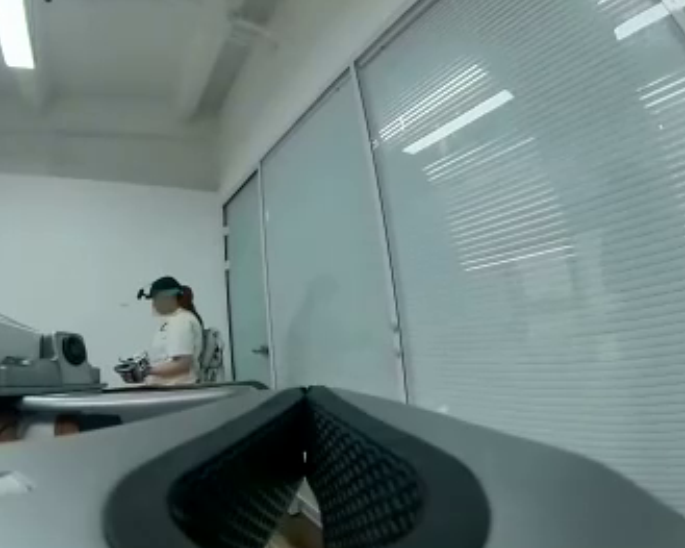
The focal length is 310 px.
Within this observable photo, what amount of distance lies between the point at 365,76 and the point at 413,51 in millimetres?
283

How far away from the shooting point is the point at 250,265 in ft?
7.66

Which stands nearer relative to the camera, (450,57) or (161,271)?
(450,57)

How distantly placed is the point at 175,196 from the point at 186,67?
3.933ft

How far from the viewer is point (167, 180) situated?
2660mm

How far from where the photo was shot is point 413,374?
114.3 centimetres

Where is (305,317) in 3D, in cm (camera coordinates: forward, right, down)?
(171.8, -20.4, 24.2)

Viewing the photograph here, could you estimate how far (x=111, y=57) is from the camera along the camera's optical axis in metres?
1.95

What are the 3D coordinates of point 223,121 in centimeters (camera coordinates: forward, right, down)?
(282.8, -119.6, -153.7)

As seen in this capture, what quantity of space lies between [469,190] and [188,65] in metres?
2.59

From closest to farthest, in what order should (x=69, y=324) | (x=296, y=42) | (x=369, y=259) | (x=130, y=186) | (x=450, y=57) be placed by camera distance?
(x=450, y=57) → (x=369, y=259) → (x=296, y=42) → (x=69, y=324) → (x=130, y=186)

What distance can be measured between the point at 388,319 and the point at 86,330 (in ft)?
8.25

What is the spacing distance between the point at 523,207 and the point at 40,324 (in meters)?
3.29

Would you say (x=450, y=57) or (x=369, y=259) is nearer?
(x=450, y=57)

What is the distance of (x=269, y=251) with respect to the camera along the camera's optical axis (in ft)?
6.77

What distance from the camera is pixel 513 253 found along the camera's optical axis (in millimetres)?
844

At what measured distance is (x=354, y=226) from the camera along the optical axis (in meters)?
1.37

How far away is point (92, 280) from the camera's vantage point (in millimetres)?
2233

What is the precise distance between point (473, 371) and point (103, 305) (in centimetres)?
275.7

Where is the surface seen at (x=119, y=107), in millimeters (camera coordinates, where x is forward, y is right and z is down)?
(2455, -2236, -1651)

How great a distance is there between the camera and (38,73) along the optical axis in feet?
5.43

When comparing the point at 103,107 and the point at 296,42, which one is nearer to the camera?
the point at 296,42

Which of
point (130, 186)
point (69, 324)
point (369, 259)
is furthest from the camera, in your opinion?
point (130, 186)
